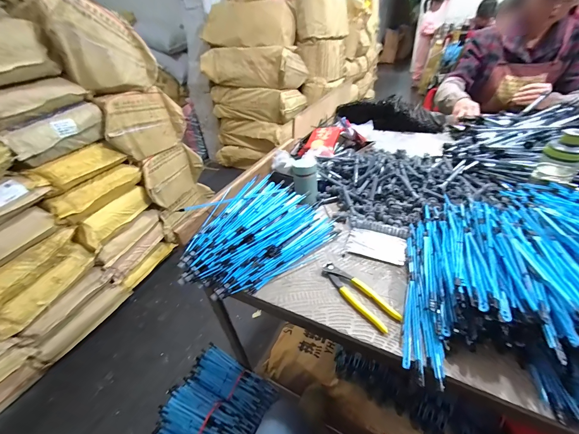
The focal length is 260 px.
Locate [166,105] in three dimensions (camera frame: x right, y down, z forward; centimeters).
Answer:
(-67.5, -61.1, 142.6)

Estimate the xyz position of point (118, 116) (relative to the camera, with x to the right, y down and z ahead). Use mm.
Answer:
(-794, -469, 1203)

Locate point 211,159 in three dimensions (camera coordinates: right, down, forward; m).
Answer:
(-0.791, -0.580, 2.614)

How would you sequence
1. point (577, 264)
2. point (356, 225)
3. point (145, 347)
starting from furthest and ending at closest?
point (145, 347) → point (356, 225) → point (577, 264)

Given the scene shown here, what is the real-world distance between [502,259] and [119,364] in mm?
1378

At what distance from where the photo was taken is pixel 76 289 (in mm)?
1179

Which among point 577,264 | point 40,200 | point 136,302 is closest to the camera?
point 577,264

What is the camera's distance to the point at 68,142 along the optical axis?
106.5 centimetres

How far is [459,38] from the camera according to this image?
2040 millimetres

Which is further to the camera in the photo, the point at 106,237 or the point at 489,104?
the point at 106,237

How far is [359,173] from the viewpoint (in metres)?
0.723

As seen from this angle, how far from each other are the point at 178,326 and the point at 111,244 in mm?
532

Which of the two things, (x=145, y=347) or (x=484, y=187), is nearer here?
(x=484, y=187)

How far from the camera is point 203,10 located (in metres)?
2.125

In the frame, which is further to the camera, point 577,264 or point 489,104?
point 489,104

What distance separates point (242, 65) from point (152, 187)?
1.201m

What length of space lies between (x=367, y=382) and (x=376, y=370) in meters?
0.047

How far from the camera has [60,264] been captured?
1.122m

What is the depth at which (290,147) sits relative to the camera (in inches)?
34.17

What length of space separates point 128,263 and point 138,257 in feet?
0.183

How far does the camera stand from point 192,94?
2.248 meters

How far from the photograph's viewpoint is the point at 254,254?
20.73 inches

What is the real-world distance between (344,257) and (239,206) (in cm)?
26.4
